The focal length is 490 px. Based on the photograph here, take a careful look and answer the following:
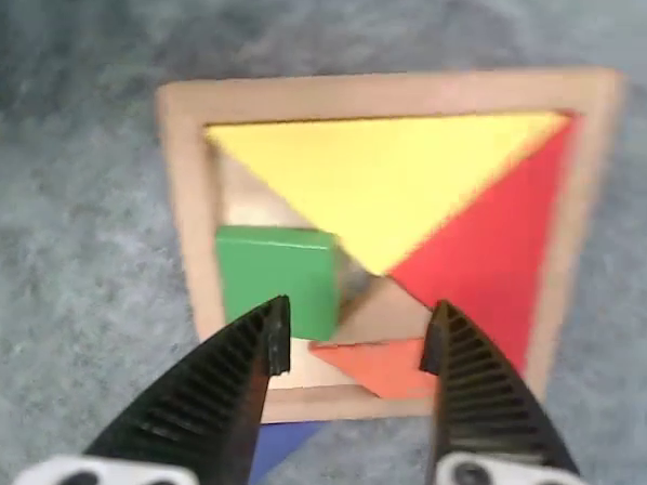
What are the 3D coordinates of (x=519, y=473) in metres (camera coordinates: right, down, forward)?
(0.029, 0.035, 0.075)

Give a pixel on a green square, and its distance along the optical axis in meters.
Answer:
(275, 275), 0.156 meters

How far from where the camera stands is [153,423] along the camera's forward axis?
85mm

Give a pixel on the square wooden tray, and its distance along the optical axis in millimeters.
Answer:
(181, 194), 143 millimeters

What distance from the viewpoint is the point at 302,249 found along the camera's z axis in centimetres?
15.1

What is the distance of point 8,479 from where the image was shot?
202 millimetres

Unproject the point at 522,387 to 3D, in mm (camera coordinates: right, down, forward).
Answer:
(38, 28, 96)

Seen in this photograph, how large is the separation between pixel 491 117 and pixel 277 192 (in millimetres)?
64

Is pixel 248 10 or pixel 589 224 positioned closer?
pixel 248 10

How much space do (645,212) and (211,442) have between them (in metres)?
0.157

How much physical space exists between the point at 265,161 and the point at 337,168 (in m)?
0.021

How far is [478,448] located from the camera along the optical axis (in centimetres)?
8.2

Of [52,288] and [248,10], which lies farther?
[52,288]

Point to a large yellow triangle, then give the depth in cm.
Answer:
(374, 177), 14.4 cm

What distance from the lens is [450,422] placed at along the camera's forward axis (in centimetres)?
8.7

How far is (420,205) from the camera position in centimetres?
14.9

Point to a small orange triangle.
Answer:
[380, 370]

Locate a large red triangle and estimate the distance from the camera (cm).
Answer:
[504,259], 16.0 cm

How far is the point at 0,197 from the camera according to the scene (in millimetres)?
149

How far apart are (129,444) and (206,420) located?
1.3cm

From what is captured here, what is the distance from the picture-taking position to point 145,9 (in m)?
0.127

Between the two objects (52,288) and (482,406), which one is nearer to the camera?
(482,406)
